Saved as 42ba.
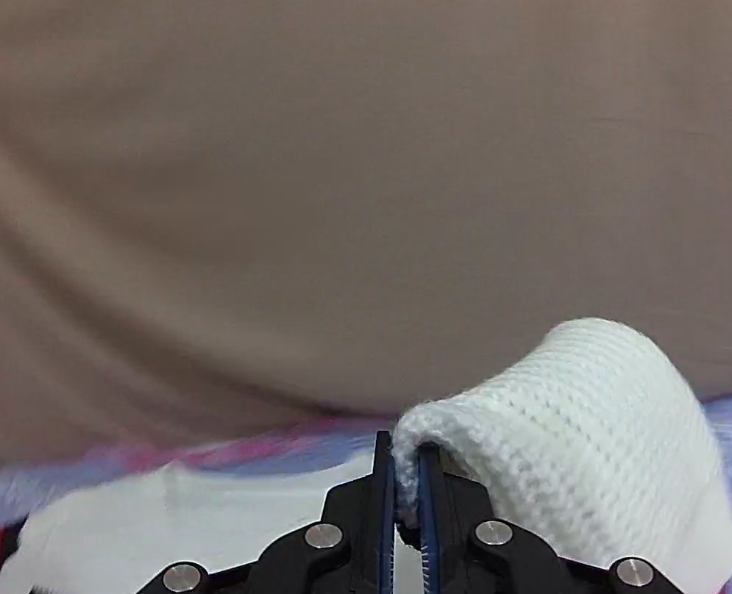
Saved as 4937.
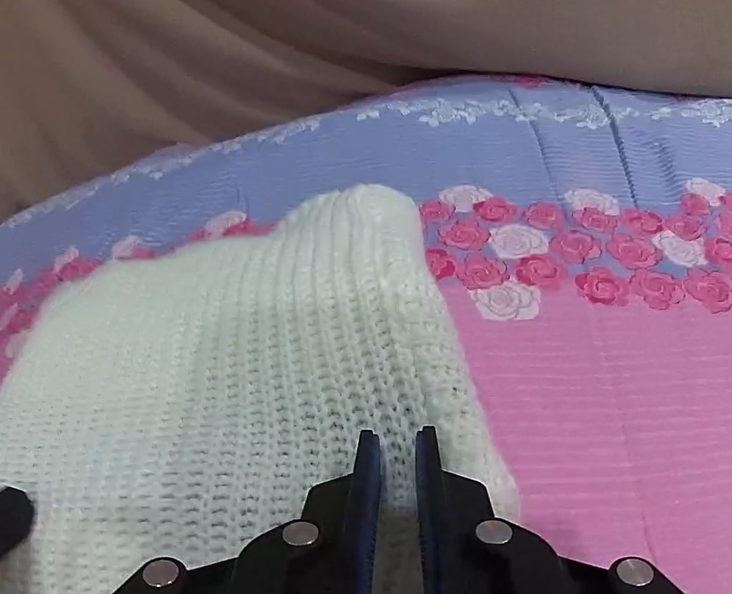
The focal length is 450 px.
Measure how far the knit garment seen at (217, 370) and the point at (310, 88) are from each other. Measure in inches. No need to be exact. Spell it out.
Nineteen inches
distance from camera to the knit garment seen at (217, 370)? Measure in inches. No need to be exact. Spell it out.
Six inches
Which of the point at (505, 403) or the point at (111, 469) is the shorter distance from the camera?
The point at (111, 469)
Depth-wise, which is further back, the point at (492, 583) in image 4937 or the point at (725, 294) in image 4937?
The point at (725, 294) in image 4937
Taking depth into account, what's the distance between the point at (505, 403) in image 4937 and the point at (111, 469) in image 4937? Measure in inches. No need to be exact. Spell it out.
Six inches
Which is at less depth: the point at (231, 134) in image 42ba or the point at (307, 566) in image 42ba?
The point at (307, 566) in image 42ba
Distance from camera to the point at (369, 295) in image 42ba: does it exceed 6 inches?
Yes
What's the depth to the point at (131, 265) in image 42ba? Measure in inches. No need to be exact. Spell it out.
Fourteen inches
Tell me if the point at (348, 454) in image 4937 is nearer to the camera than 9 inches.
Yes
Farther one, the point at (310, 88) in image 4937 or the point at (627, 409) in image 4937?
The point at (310, 88) in image 4937
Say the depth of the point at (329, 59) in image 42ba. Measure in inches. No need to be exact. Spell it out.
Ten inches
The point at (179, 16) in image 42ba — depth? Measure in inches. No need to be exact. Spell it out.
Ten inches
